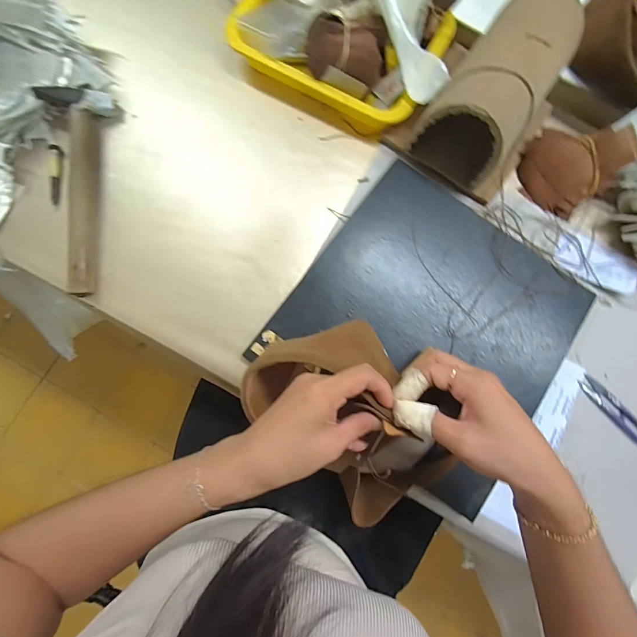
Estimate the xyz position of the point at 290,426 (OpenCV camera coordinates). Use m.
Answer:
(-0.018, 0.075, 0.253)

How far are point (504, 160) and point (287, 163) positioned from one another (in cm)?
27.1

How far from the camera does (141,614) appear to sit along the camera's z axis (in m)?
0.21

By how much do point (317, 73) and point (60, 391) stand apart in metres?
1.20

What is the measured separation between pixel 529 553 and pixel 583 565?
0.05 metres

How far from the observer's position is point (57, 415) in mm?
1166

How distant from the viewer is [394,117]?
0.43 metres

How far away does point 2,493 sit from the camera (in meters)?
1.12

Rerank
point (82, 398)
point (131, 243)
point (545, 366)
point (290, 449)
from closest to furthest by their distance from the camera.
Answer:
point (290, 449) < point (545, 366) < point (131, 243) < point (82, 398)

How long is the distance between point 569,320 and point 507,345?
8.4cm

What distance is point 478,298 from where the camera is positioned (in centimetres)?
41.3

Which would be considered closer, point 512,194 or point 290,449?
point 290,449

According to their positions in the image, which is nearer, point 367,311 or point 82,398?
point 367,311

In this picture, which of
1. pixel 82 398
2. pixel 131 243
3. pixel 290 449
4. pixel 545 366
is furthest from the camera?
pixel 82 398

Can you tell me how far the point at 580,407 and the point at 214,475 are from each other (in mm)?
416

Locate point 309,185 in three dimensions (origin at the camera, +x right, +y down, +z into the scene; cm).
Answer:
(-1.0, -17.3, 46.2)

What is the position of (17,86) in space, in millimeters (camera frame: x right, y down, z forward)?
(-351, -272, 436)

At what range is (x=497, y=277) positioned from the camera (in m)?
0.42

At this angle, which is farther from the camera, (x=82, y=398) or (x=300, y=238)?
(x=82, y=398)

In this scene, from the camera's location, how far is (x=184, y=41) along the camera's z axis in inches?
19.35

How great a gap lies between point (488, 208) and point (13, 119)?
0.59 meters

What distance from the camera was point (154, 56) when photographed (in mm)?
485

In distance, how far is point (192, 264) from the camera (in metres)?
0.45
